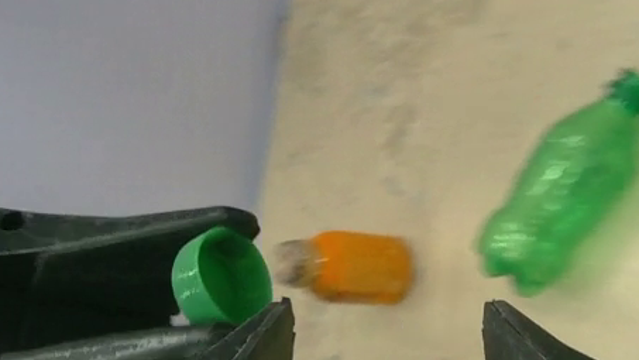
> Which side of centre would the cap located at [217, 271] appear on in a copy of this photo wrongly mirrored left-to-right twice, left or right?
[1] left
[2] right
[1]
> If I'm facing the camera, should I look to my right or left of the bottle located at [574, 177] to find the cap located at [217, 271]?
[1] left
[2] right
[2]
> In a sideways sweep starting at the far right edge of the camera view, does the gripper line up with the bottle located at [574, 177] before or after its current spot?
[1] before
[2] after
[1]
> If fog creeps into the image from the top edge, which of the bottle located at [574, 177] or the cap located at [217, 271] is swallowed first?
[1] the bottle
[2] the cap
[1]
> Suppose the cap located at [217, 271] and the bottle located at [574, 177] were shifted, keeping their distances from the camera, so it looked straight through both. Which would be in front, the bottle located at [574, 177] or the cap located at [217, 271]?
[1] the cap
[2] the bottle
[1]
